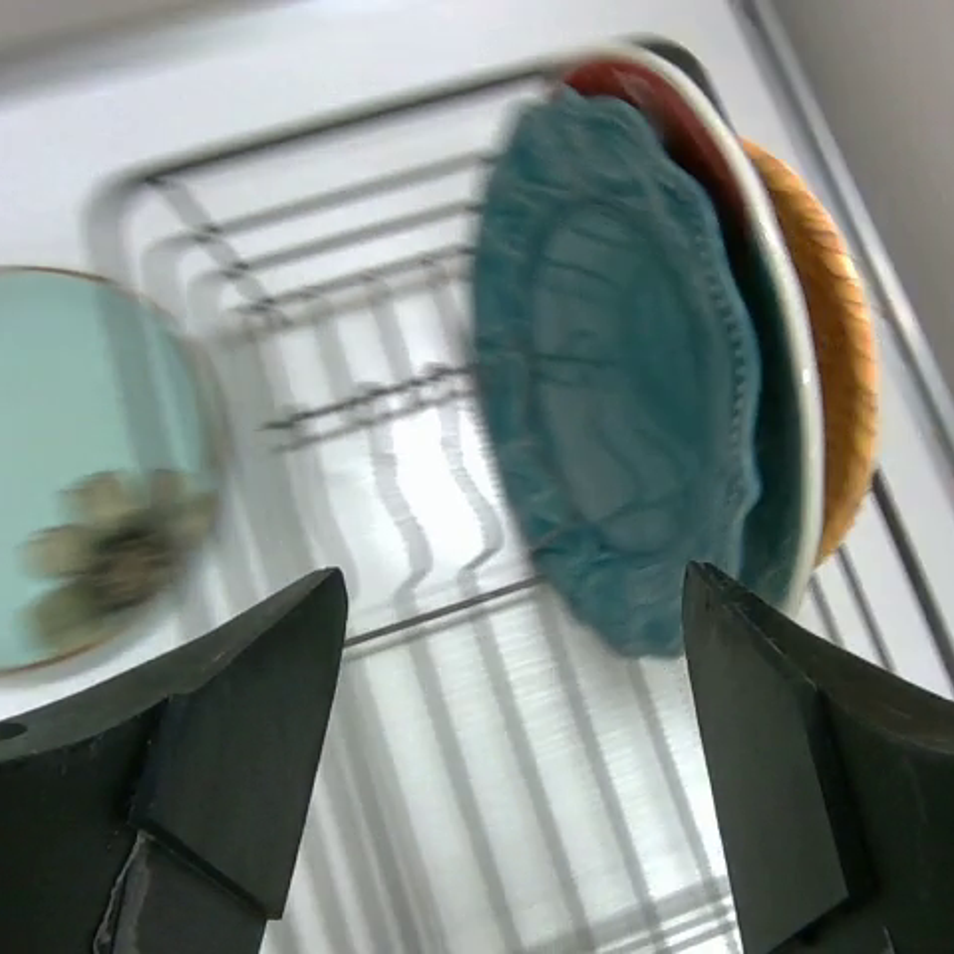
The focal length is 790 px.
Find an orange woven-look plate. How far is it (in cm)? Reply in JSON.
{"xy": [839, 309], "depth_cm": 23.5}
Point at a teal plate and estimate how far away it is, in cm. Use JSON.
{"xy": [613, 332], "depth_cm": 28.7}
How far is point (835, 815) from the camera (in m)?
0.07
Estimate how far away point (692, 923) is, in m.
0.36
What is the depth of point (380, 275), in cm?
41.5
